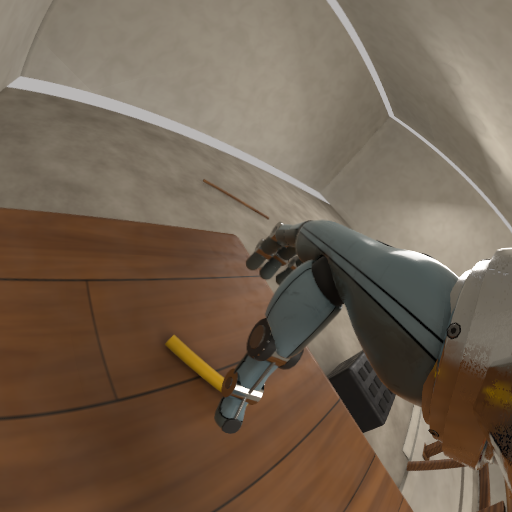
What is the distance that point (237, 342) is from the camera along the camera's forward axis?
27.6 cm

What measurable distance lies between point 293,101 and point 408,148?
4010 millimetres

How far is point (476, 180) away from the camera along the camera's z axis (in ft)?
14.461

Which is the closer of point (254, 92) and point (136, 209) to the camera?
point (136, 209)

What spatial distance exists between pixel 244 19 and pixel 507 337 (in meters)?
4.466

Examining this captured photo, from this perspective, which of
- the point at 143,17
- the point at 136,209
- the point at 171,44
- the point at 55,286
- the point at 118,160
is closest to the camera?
the point at 55,286

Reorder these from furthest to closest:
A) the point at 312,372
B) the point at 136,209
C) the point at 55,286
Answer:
the point at 136,209, the point at 312,372, the point at 55,286

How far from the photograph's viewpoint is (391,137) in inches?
239.63

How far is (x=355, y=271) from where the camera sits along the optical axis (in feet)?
0.267

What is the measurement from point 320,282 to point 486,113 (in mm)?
4959

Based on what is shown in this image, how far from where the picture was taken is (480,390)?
27 millimetres

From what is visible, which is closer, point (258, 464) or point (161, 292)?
point (258, 464)

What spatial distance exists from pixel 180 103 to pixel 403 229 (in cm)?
626.4

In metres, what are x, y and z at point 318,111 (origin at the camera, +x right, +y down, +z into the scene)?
(1.457, -3.368, 4.860)

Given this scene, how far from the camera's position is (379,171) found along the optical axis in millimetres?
6408

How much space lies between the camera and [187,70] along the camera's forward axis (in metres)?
2.915

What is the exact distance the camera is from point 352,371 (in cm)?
125.2

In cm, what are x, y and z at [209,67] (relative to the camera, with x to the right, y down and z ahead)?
(-74.5, -302.0, 303.6)

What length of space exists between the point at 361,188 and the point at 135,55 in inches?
264.55

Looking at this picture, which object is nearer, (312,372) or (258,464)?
(258,464)

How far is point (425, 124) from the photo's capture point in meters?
4.742

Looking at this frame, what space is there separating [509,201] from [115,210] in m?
7.180

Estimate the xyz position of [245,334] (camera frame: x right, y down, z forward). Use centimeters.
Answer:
(-1.3, 9.8, 29.4)
